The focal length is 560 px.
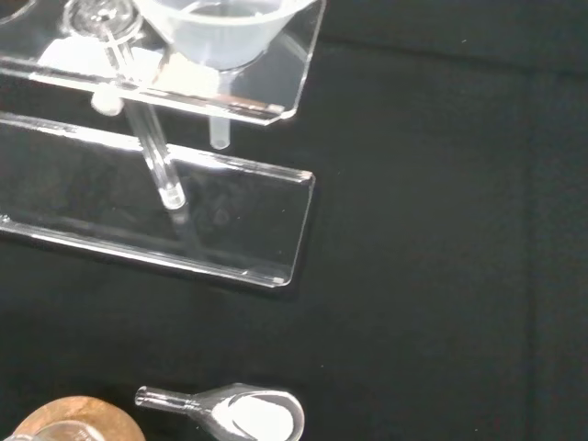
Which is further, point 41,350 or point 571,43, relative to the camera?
point 571,43

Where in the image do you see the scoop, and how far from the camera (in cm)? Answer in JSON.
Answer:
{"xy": [243, 412], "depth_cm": 35.0}

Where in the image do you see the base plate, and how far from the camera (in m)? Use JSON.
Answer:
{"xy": [230, 226], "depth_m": 0.418}

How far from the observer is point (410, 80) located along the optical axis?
19.12 inches

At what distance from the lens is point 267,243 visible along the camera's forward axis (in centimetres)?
41.2

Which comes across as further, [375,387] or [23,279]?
[23,279]

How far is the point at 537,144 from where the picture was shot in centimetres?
45.8

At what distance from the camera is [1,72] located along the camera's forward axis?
25.0cm

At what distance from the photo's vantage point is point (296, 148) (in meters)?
0.451

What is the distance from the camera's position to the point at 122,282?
0.397 m

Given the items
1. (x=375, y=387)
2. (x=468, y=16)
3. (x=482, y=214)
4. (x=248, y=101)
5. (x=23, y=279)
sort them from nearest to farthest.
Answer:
(x=248, y=101)
(x=375, y=387)
(x=23, y=279)
(x=482, y=214)
(x=468, y=16)

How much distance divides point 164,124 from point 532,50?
32.9 cm

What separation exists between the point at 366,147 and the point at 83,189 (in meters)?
0.222

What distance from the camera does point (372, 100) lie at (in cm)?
47.5

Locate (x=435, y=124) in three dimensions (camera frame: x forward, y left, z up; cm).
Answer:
(46.5, -11.5, 8.0)

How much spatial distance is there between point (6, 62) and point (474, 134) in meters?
0.345

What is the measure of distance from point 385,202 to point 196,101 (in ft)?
0.722

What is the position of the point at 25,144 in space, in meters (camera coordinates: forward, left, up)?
(0.447, 0.214, 0.060)

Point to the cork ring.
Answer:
(81, 408)

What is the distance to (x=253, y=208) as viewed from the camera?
0.425 metres
